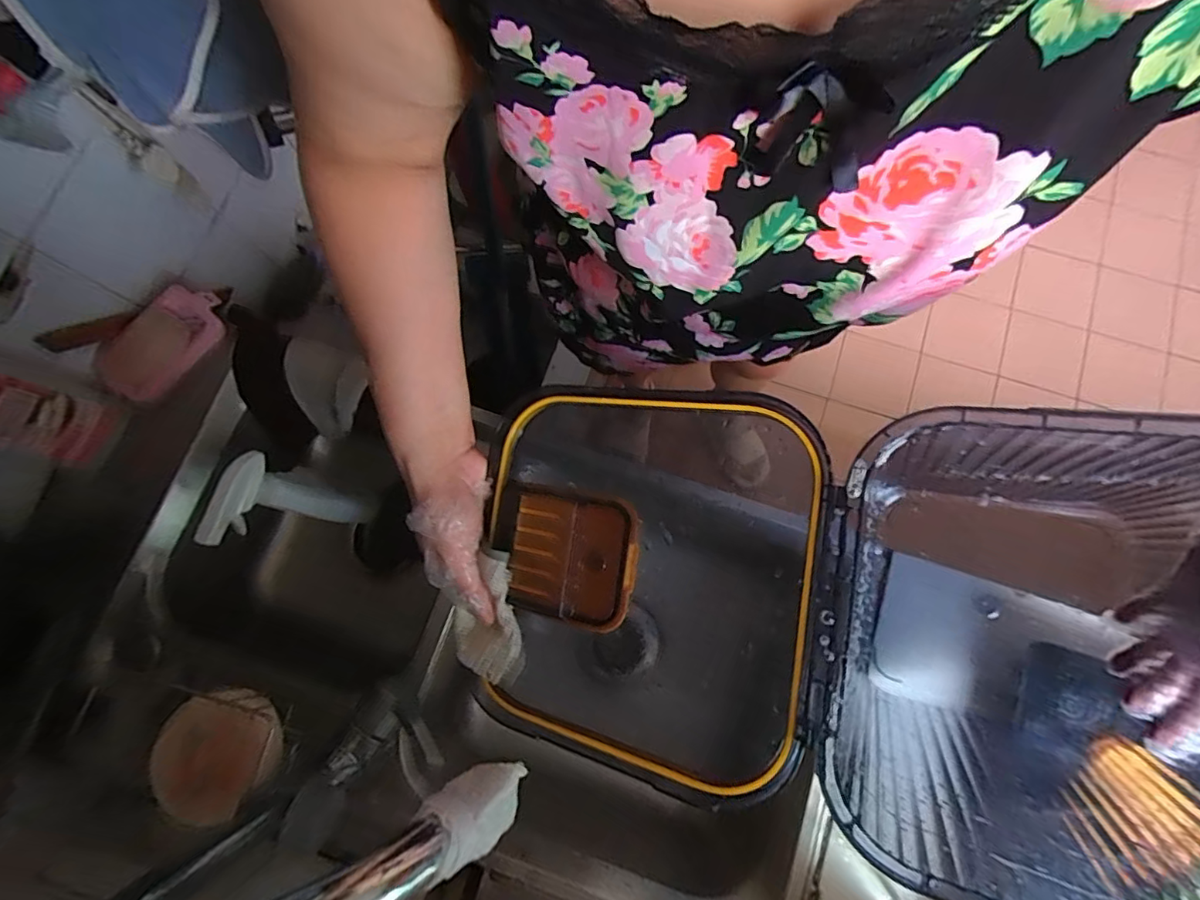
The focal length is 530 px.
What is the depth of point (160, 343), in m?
0.592
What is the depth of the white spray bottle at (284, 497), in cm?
59.1
